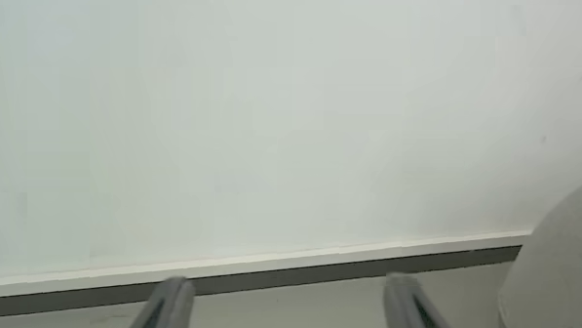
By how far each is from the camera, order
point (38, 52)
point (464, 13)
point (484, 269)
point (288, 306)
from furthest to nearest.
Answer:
1. point (484, 269)
2. point (288, 306)
3. point (464, 13)
4. point (38, 52)

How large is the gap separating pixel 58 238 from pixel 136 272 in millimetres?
122

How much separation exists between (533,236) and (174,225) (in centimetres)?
48.9

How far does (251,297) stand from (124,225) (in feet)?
0.792

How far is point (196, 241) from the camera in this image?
71.4 cm

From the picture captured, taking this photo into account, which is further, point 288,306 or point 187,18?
point 288,306

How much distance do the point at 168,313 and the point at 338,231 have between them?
0.699 meters

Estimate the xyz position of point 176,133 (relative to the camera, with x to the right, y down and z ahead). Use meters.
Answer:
(-0.147, -0.038, 0.627)

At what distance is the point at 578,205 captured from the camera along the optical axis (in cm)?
55.3

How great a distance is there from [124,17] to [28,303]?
1.446 feet

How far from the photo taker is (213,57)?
596 millimetres

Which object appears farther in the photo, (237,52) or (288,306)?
(288,306)

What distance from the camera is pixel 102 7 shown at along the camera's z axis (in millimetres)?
539

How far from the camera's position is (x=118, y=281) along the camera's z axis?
0.694 meters

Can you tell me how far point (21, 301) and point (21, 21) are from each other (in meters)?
0.399

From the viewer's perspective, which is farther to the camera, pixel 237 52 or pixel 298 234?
pixel 298 234

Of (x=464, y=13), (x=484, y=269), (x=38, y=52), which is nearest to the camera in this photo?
(x=38, y=52)

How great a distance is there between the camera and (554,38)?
71.0 centimetres

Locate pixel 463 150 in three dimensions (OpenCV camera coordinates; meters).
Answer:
(0.270, -0.019, 0.767)

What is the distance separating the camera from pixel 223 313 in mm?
732

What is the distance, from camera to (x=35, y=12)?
52.3cm

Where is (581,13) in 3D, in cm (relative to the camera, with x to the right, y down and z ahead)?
(40.0, -20.5, 70.2)

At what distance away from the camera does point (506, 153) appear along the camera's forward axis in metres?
0.792
